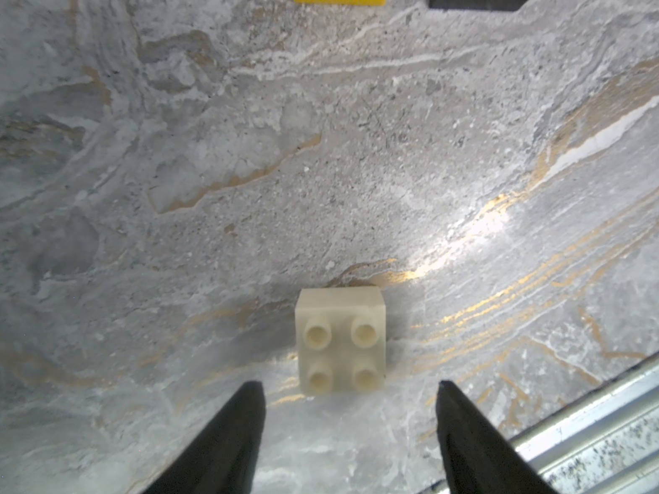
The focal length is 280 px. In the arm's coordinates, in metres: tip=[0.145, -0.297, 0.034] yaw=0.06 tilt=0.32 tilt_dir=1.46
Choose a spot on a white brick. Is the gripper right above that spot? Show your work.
White brick: at (341, 340)
Where the gripper would land: (349, 381)
Gap right in the picture: about -0.003 m
Gap up in the picture: about 0.014 m
Picture right, in the arm's axes = (cos(yaw), sin(yaw)) = (cos(0.06), sin(0.06)) = (0.998, 0.060)
Picture up, in the arm's axes = (-sin(yaw), cos(yaw)) = (-0.060, 0.998)
Move = gap right * picture right + gap up * picture up = -0.003 * (0.998, 0.060) + 0.014 * (-0.060, 0.998) = (-0.004, 0.014) m
New position = tip + move = (0.145, -0.297) + (-0.004, 0.014) = (0.141, -0.283) m
Length of the move = sqrt((-0.004)^2 + 0.014^2) = 0.015 m
Lined up (within 0.02 m)? 0.015 < 0.02, so yes
